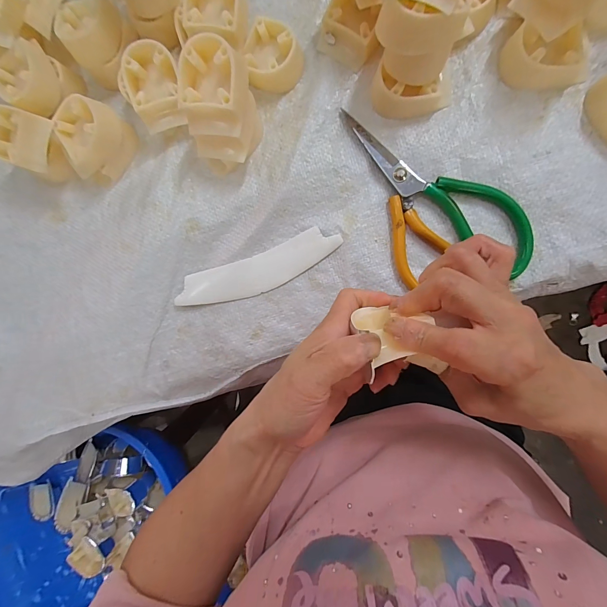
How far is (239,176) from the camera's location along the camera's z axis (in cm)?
28.2

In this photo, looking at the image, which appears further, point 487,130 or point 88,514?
point 88,514

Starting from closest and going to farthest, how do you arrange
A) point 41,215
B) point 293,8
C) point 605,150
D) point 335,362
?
point 335,362 < point 605,150 < point 293,8 < point 41,215

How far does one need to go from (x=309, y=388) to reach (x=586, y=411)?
6.09 inches

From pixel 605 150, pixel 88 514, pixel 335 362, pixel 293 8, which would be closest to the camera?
pixel 335 362

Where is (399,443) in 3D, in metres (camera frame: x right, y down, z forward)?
(0.080, 0.117, 0.256)

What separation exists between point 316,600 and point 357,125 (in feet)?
1.070

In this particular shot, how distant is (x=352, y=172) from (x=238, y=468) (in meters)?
0.248

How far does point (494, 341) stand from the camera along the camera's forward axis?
5.77 inches

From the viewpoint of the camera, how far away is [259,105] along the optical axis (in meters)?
0.280

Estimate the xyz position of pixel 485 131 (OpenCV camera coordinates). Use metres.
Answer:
(0.148, -0.140, 0.250)

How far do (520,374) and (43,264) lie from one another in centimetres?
40.5

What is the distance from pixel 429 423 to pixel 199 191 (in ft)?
0.977

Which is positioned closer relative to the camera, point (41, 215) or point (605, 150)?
point (605, 150)

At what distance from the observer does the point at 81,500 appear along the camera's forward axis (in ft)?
1.503

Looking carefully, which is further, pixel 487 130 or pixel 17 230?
pixel 17 230

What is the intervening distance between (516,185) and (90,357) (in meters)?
0.400

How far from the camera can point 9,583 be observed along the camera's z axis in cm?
60.0

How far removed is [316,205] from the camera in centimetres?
27.3

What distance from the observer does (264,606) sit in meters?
0.170

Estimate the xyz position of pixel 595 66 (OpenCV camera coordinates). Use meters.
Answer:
(0.229, -0.186, 0.241)

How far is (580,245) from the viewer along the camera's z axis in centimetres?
24.2

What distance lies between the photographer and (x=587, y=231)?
24.0cm
